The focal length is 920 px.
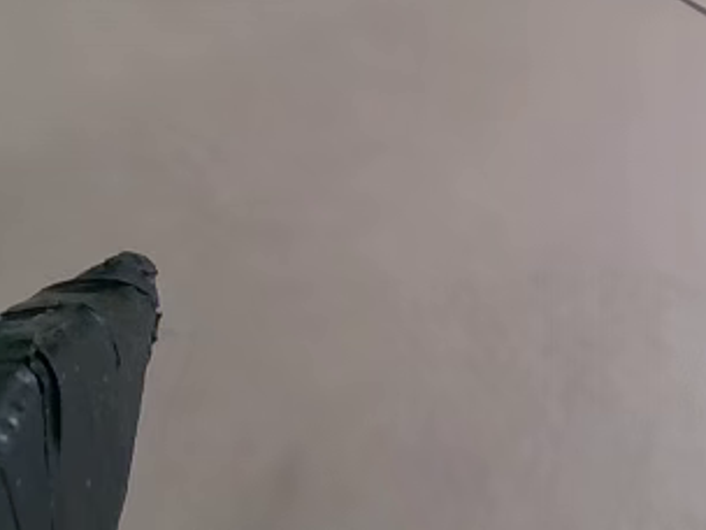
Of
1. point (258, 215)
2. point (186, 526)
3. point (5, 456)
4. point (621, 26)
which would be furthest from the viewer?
point (621, 26)

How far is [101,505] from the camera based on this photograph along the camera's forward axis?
8.4cm

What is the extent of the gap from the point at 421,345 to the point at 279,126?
6.0 centimetres

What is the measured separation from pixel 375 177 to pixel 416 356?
43 millimetres

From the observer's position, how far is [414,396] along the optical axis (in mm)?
150

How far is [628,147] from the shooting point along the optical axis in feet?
0.640

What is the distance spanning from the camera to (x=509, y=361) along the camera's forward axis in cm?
15.6

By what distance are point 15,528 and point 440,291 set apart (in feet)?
0.355

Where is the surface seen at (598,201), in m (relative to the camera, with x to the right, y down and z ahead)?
(0.049, -0.013, 0.184)

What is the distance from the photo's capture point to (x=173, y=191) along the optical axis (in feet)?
0.574

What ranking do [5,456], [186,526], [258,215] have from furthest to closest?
1. [258,215]
2. [186,526]
3. [5,456]

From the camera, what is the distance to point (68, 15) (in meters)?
0.209

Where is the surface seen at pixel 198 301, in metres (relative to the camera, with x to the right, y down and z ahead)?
(-0.026, 0.006, 0.158)

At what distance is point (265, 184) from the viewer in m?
0.179

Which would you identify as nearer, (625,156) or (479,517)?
(479,517)

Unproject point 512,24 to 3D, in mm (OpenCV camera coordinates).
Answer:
(39, -59, 224)

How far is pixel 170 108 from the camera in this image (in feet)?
0.627

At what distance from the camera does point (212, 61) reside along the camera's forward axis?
20.3 cm

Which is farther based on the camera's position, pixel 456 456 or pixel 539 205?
pixel 539 205

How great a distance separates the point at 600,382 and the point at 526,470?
0.074 feet

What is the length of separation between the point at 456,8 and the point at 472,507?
13.4 cm

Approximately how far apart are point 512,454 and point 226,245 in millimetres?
63
